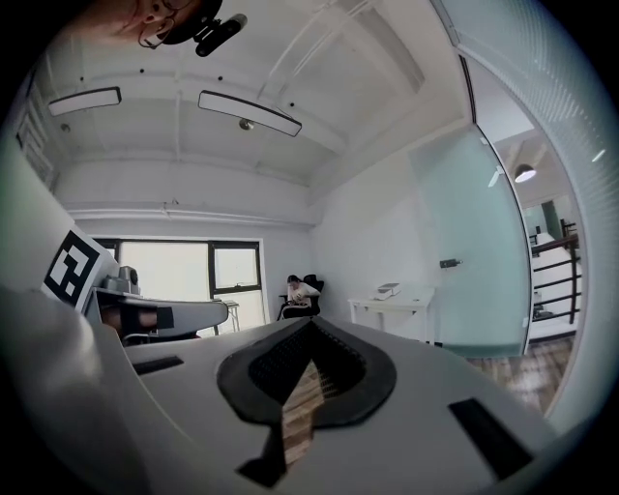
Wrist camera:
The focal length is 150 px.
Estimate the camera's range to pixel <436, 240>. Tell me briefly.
The depth of pixel <436, 240> is 1.27 metres.
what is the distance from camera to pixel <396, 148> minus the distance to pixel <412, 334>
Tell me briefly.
The depth gap between pixel <412, 334> and the farther pixel <396, 148> is 0.22 metres.
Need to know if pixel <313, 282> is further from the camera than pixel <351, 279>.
Yep
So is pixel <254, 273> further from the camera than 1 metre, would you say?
Yep
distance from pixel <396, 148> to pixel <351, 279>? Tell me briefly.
The real-world distance between pixel <396, 148> and pixel <351, 279> is approximately 2.03 metres.
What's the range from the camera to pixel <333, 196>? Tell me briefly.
From where the picture was taken, pixel <333, 196> is about 2.52 metres away.
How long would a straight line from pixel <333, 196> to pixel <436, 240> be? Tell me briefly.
The Euclidean distance from pixel <333, 196> to pixel <436, 240> measures 1.77 metres.
